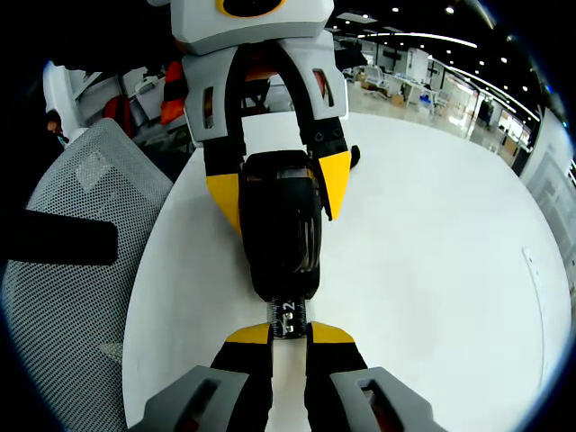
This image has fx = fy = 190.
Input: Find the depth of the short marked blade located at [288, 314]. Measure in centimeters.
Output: About 11.6 cm.
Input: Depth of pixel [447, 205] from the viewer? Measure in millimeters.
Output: Roughly 185 mm from the viewpoint.
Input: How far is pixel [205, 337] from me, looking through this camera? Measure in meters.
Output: It's about 0.115 m away.
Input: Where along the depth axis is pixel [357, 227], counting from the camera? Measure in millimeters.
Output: Pixel [357, 227] sits about 178 mm away.
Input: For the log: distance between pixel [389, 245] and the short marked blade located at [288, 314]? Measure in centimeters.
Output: About 11.1 cm, straight-line.
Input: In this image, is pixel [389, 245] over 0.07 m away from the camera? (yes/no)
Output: yes
